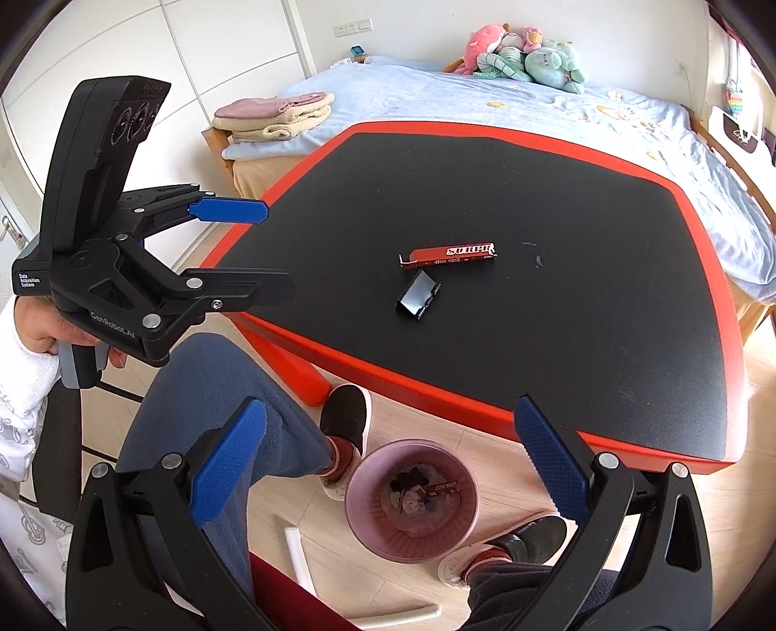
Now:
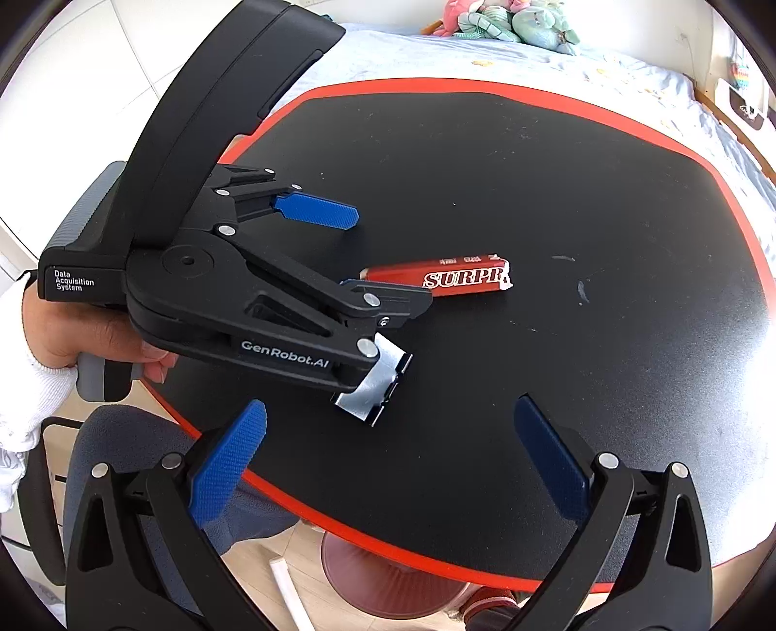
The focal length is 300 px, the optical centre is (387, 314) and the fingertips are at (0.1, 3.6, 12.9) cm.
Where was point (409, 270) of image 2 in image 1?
[437, 248]
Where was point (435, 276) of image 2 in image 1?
[453, 250]
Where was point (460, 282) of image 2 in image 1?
[466, 252]
